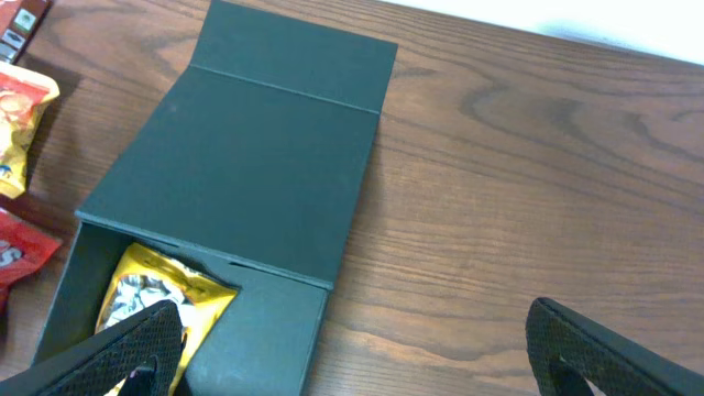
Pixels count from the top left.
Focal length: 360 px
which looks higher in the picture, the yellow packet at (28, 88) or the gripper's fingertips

the yellow packet at (28, 88)

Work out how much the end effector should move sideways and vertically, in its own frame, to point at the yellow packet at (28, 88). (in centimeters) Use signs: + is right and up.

-30.5, 2.5

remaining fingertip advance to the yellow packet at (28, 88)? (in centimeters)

27.2

